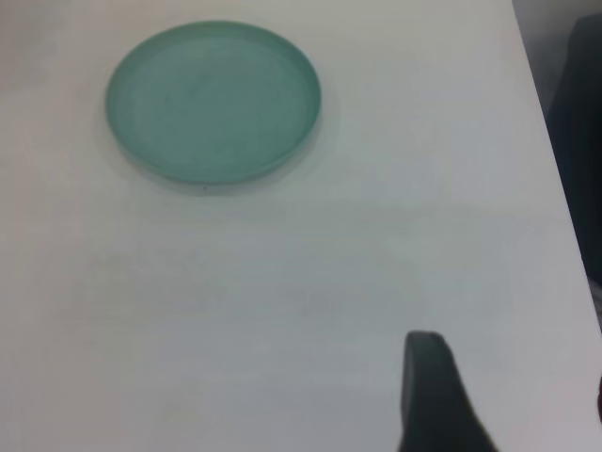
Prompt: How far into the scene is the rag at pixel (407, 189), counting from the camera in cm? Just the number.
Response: Not in view

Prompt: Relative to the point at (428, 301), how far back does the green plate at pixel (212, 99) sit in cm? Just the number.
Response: 9.2

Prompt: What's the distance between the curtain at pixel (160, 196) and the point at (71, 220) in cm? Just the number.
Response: No curtain in view

